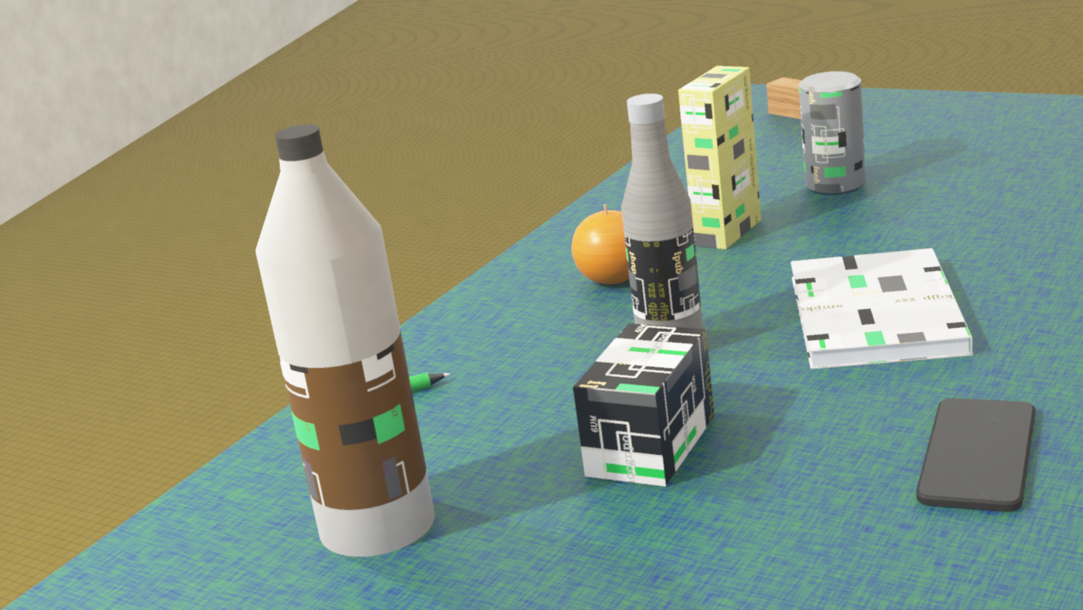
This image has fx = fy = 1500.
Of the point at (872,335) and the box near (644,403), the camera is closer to the box near (644,403).
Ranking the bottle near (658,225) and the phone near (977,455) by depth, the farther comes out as the bottle.
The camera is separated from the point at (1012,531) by 101.7 centimeters.
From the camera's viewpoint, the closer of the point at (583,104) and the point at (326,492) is the point at (326,492).
